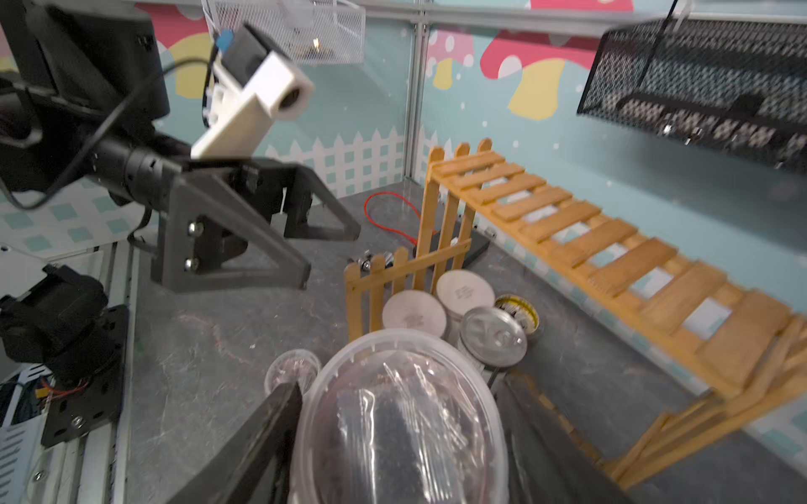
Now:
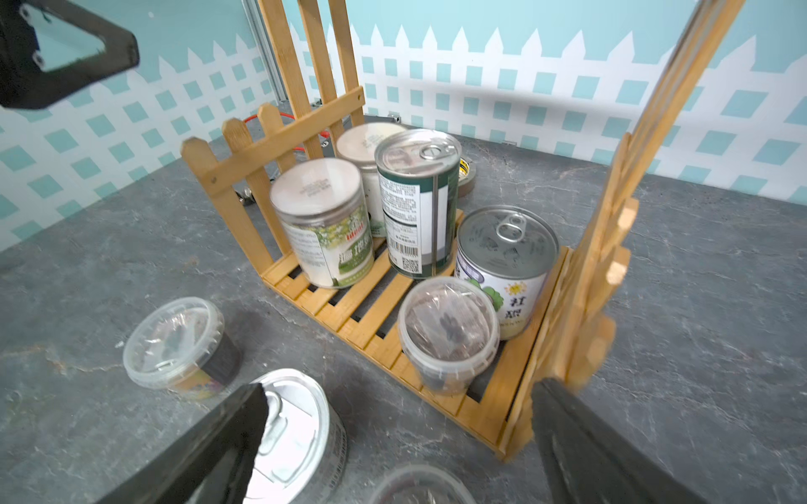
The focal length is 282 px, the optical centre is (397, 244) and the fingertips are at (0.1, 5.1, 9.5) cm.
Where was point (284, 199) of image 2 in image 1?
[390, 319]
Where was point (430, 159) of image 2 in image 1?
[499, 345]
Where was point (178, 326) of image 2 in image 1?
[297, 368]
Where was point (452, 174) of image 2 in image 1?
[511, 368]
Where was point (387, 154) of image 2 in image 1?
[471, 323]
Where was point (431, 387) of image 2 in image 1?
out of view
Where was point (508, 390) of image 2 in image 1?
out of view
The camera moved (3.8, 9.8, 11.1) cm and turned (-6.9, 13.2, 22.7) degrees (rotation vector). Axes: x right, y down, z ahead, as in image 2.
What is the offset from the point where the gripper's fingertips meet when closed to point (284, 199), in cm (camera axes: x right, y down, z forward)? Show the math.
In image 1: (390, 319)
Lens distortion: small, but non-square pixels can throw off triangulation
Depth ≈ 24.8 cm
Right of the camera ≈ -9.9 cm
Down from the camera ≈ -3.7 cm
Offset = (right, down, depth) − fingertips = (-9.9, -3.7, 24.8) − (0.1, 5.1, 9.5) = (-10.0, -8.8, 15.3) cm
Is that point where the fingertips would close? no
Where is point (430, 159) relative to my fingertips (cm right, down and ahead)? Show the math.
In image 1: (499, 345)
Lens distortion: small, but non-square pixels can throw off triangulation
Depth ≈ 24.4 cm
Right of the camera ≈ 2.8 cm
Down from the camera ≈ -6.8 cm
Offset = (right, down, depth) − fingertips = (2.8, -6.8, 24.4) − (0.1, 5.1, 9.5) = (2.7, -11.9, 14.9) cm
Is that point where the fingertips would close? no
